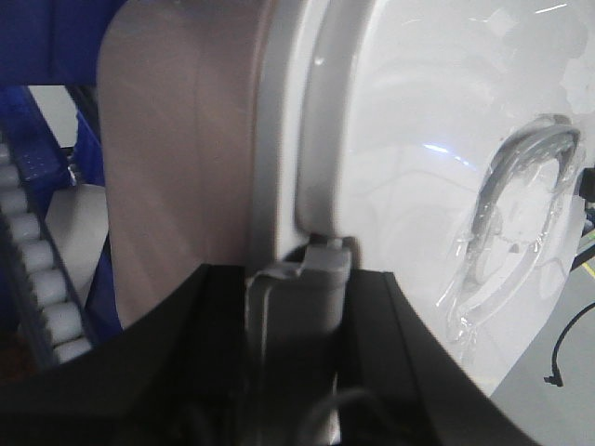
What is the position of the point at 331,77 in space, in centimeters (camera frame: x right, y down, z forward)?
(1.0, -2.7, 9.8)

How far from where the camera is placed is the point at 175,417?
0.074 meters

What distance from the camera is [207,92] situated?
0.366ft

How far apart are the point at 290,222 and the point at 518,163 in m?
0.114

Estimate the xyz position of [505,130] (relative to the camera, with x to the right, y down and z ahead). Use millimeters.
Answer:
(79, -26, 166)

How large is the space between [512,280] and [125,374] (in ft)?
0.806

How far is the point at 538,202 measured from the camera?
0.752ft

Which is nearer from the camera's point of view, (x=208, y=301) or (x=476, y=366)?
(x=208, y=301)

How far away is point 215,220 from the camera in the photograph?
0.122 m

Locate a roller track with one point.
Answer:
[37, 297]

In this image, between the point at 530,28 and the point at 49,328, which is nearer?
the point at 530,28

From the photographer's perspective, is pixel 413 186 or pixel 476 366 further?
pixel 476 366

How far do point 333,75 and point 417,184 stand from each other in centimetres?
5.7

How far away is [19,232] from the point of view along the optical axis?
384mm

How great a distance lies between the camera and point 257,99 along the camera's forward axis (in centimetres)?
10.1

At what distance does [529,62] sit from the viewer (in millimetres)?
158

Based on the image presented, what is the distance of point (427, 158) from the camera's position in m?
0.141

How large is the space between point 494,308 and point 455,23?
18.3cm

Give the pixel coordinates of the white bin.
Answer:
[419, 138]
